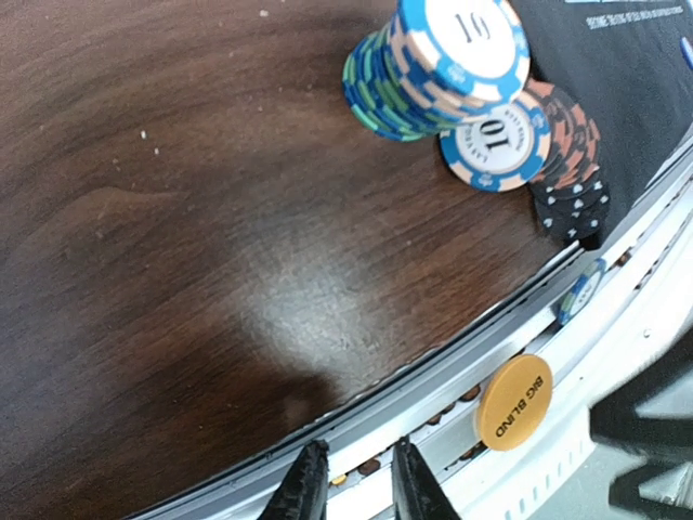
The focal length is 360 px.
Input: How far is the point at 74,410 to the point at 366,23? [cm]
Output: 16.3 cm
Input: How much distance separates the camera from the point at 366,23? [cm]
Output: 11.1 cm
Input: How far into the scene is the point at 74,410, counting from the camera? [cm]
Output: 8.4 cm
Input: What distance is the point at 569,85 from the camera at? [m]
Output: 0.143 m
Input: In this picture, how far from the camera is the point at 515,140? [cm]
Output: 11.3 cm
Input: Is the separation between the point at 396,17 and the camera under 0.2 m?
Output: yep
